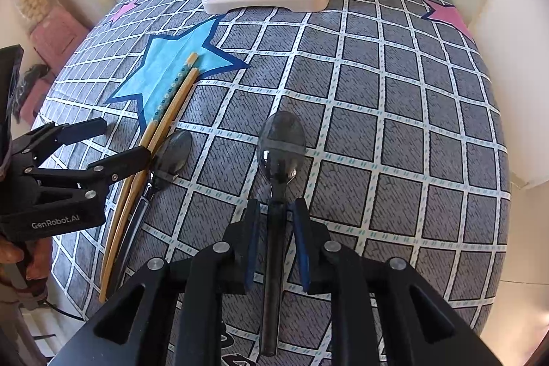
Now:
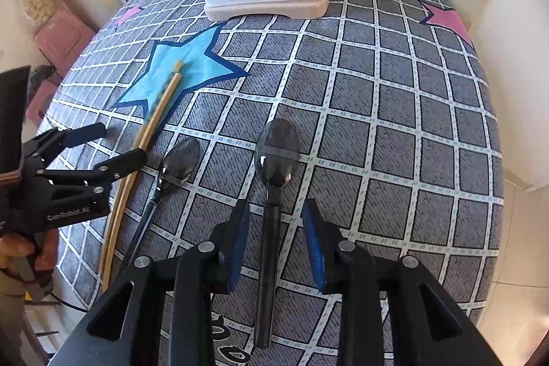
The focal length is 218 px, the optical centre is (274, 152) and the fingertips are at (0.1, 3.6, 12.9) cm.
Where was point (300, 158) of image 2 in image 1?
[306, 152]
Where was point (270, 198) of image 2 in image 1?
[274, 195]
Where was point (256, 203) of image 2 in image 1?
[260, 201]
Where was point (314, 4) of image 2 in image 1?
out of view
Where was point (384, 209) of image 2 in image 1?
[394, 205]
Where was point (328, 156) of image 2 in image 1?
[336, 149]
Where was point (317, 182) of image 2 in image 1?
[324, 177]
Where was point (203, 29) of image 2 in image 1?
[201, 22]
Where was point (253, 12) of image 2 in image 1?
[253, 5]
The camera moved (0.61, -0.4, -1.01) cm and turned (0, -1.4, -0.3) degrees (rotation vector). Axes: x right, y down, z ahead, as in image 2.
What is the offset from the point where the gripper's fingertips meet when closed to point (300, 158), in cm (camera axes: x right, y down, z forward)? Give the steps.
In image 1: (306, 152)
Lens distortion: small
With the camera's turn undone = (306, 152) rotated by (0, 1.4, 0.3) degrees = (311, 152)
Disparity in x = 311 - 300 = 11 px
Pixels from centre = 311 - 274 = 37 px
Depth = (focal length * move right - pixels from centre * move ahead) / disparity = (218 * 0.61 - 37 * (-1.01)) / 11 = (132.98 - (-37.37)) / 11 = 170.35 / 11 = 15.5 cm
Right of the camera = (x - centre x) * depth / focal length = (300 - 274) * 15.5 / 218 = 1.8 cm
Down from the camera = (y - centre y) * depth / focal length = (158 - 152) * 15.5 / 218 = 0.4 cm
From the fingertips = (right, down, depth) - fingertips = (1.8, 0.4, 15.5) - (0.1, 3.6, 12.9) = (1.7, -3.2, 2.6) cm
Between the fingers? no
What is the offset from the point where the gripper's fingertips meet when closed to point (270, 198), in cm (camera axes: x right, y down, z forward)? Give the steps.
In image 1: (274, 195)
Lens distortion: small
With the camera's turn undone = (274, 195) rotated by (0, 1.4, 0.3) degrees = (279, 195)
Disparity in x = 279 - 270 = 9 px, too small to triangulate
Depth: about 14.1 cm
Right of the camera = (x - centre x) * depth / focal length = (270 - 274) * 14.1 / 218 = -0.3 cm
Down from the camera = (y - centre y) * depth / focal length = (198 - 152) * 14.1 / 218 = 3.0 cm
From the fingertips = (right, down, depth) - fingertips = (-0.3, 3.0, 14.1) - (0.1, 3.6, 12.9) = (-0.4, -0.6, 1.2) cm
Between the fingers? maybe
